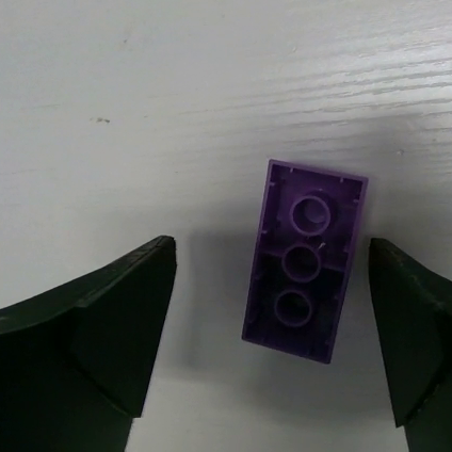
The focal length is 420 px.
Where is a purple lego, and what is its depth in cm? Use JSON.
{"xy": [310, 214], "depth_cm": 14.7}
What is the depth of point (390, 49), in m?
0.140
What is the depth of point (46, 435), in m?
0.075
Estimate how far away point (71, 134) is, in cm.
17.5
